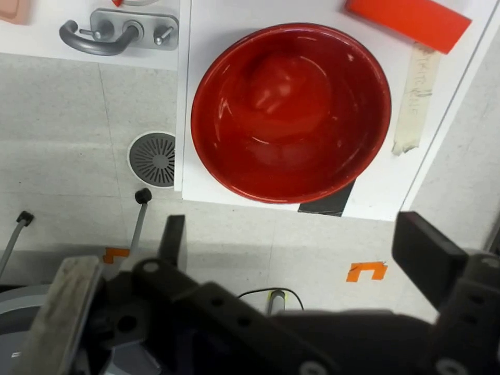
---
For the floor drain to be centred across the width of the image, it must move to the right.
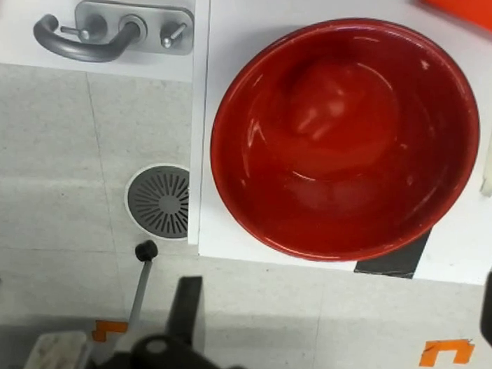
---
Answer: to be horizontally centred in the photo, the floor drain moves right.
